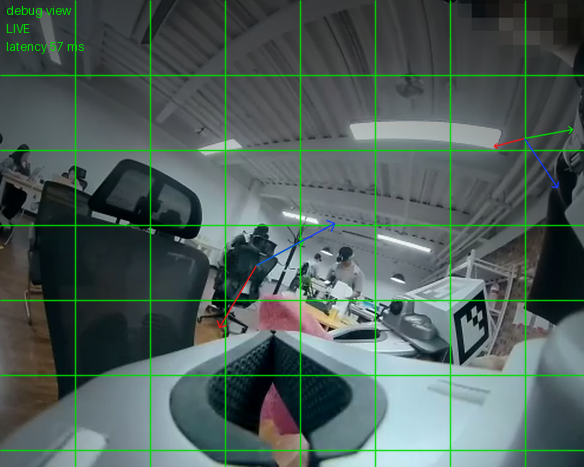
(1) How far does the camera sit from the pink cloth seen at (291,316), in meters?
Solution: about 0.164 metres
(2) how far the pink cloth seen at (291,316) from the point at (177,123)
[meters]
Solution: about 4.276 metres
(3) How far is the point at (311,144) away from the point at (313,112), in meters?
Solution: about 0.554 metres
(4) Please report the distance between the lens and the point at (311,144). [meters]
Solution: about 2.570 metres
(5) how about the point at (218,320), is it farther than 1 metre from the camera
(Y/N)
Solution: Y
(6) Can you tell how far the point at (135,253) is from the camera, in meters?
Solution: about 0.376 metres
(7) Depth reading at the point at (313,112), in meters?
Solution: about 2.048 metres
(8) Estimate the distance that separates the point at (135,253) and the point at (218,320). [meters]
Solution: about 2.028 metres
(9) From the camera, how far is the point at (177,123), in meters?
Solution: about 2.907 metres
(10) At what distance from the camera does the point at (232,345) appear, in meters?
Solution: about 0.080 metres
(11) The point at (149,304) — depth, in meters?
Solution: about 0.387 metres
